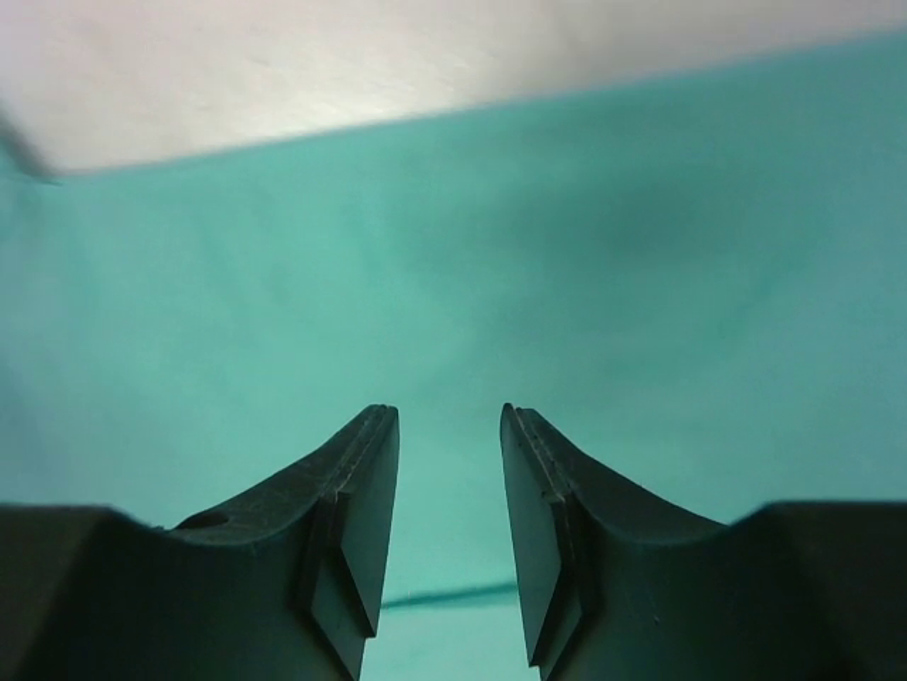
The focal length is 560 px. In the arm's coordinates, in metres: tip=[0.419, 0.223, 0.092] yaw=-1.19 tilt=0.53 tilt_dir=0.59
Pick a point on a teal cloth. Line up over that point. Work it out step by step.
Teal cloth: at (659, 263)
Where the gripper would land: (467, 315)
Error right in the image ~ 0.073 m
Error up in the image ~ 0.024 m
Image right, in the arm's axes = (cos(yaw), sin(yaw)) = (cos(-1.19), sin(-1.19)) = (0.372, -0.928)
Image up, in the arm's axes = (-sin(yaw), cos(yaw)) = (0.928, 0.372)
Move = error right * image right + error up * image up = 0.073 * (0.372, -0.928) + 0.024 * (0.928, 0.372) = (0.049, -0.059) m
New position = tip + move = (0.419, 0.223) + (0.049, -0.059) = (0.468, 0.164) m
Length of the move = sqrt(0.049**2 + (-0.059)**2) = 0.077 m
Lined up before moving (within 0.02 m)? 0.077 >= 0.02, so no
